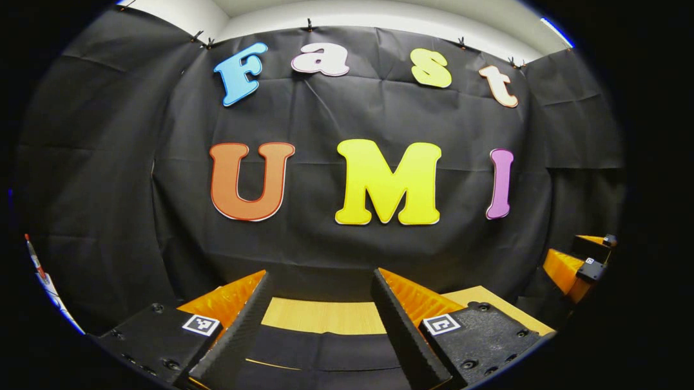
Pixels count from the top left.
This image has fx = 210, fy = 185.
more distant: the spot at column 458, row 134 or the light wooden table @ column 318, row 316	The spot at column 458, row 134
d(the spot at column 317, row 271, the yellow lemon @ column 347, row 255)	No yellow lemon visible
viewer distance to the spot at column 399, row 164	66.1 cm
